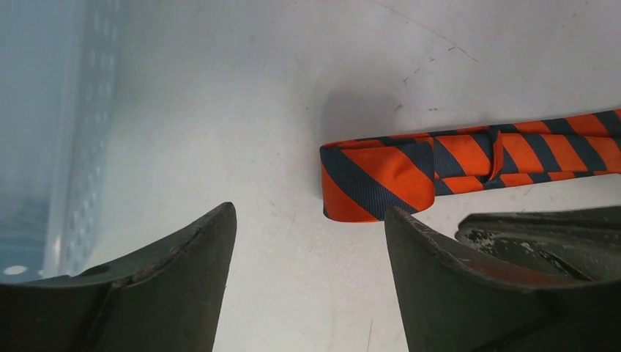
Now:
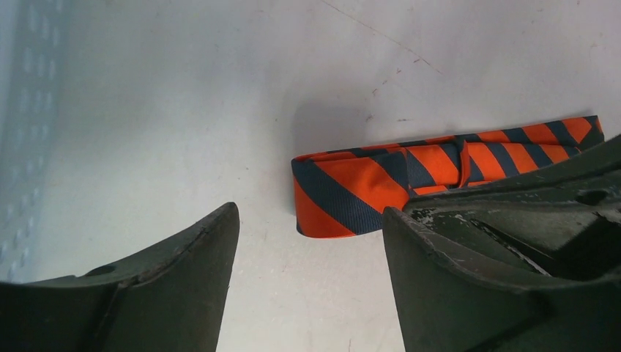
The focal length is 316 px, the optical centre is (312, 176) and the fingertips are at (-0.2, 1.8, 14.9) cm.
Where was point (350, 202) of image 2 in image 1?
[374, 190]
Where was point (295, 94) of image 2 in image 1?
[326, 83]
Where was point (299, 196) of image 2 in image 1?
[326, 182]
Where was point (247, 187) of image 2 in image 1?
[278, 171]
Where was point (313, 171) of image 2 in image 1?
[339, 158]
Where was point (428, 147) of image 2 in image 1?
[458, 137]
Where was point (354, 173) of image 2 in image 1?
[380, 162]
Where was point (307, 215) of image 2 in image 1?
[333, 200]
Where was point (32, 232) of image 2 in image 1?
[95, 204]
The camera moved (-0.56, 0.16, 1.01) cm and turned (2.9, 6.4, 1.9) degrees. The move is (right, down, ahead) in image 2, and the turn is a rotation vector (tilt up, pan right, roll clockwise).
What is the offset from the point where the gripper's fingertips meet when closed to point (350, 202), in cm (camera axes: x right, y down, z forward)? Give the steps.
In image 1: (374, 190)
Lens distortion: small
With the camera's turn undone = (374, 190) rotated by (-2.9, -6.4, -1.9) degrees = (339, 204)
Parallax in x = 339 - 350 = -11 px
Pixels from centre = 339 - 312 = 27 px
Depth = (focal length · move right - pixels from centre · move ahead) / parallax = (316 · (-0.56) - 27 · 1.01) / (-11) = (-176.96 - 27.27) / (-11) = -204.23 / (-11) = 18.6 cm
Right of the camera = (x - centre x) · depth / focal length = (350 - 312) · 18.6 / 316 = 2.2 cm
Down from the camera = (y - centre y) · depth / focal length = (202 - 176) · 18.6 / 316 = 1.5 cm
From the fingertips = (right, down, depth) - fingertips = (2.2, 1.5, 18.6) - (-0.2, 1.8, 14.9) = (2.4, -0.3, 3.7) cm
Between the fingers? no
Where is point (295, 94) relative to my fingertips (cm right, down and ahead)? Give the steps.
In image 1: (326, 83)
Lens distortion: small
With the camera's turn undone = (326, 83) rotated by (-2.9, -6.4, -1.9) degrees = (288, 100)
Parallax in x = 288 - 295 = -7 px, too small to triangulate
Depth by eye ≈ 21.2 cm
Right of the camera = (x - centre x) · depth / focal length = (295 - 312) · 21.2 / 316 = -1.1 cm
Down from the camera = (y - centre y) · depth / focal length = (94 - 176) · 21.2 / 316 = -5.5 cm
From the fingertips = (right, down, depth) - fingertips = (-1.1, -5.5, 21.2) - (-0.2, 1.8, 14.9) = (-0.9, -7.3, 6.3) cm
Between the fingers? no
